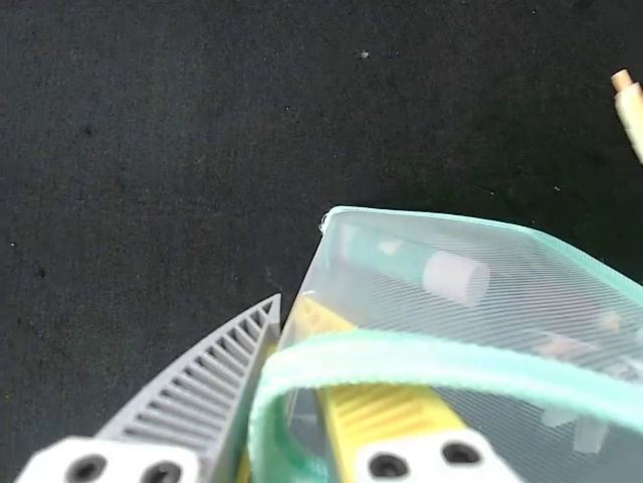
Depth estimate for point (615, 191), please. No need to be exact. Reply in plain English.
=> Maybe 22 cm.
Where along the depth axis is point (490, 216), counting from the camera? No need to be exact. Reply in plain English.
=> That's 22 cm.
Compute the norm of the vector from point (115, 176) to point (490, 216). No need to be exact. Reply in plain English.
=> Somewhere around 18 cm.
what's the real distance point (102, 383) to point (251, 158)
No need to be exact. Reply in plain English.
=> Just about 13 cm.
